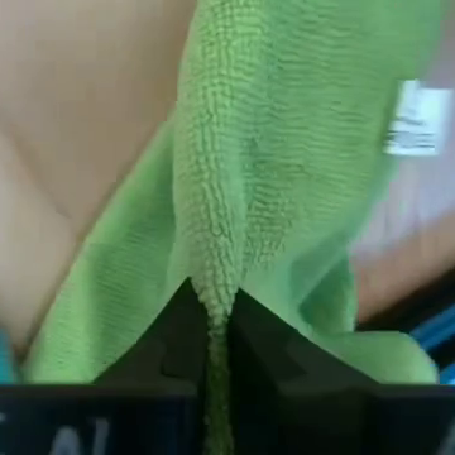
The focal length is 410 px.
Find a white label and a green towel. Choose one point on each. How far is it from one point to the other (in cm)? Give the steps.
White label: pixel (417, 121), depth ≈ 16.9 cm
Green towel: pixel (216, 272), depth ≈ 9.6 cm
Offset in the image plane ≈ 10.6 cm
Depth offset = 16.9 - 9.6 = 7.3 cm
Straight-line distance = √(offset in the image plane² + depth offset²) = √(10.6² + 7.3²) = 12.9 cm
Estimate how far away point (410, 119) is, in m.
0.165
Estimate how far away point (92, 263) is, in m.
0.151
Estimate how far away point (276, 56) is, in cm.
12.2
